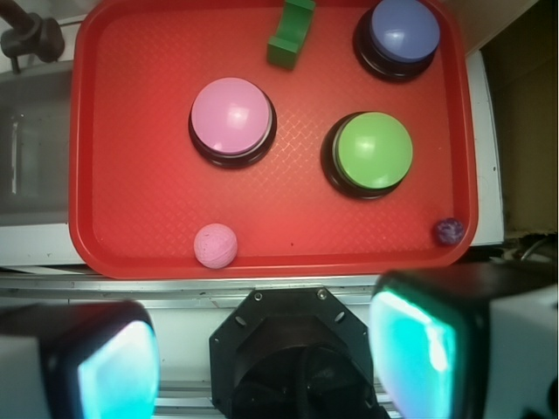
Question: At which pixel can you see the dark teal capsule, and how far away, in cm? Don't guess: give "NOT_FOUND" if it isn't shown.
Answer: NOT_FOUND

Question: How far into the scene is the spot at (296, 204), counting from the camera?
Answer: 31.3 cm

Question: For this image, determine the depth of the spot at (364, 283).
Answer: 30.6 cm

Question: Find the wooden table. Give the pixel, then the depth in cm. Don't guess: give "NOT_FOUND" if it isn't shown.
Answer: NOT_FOUND

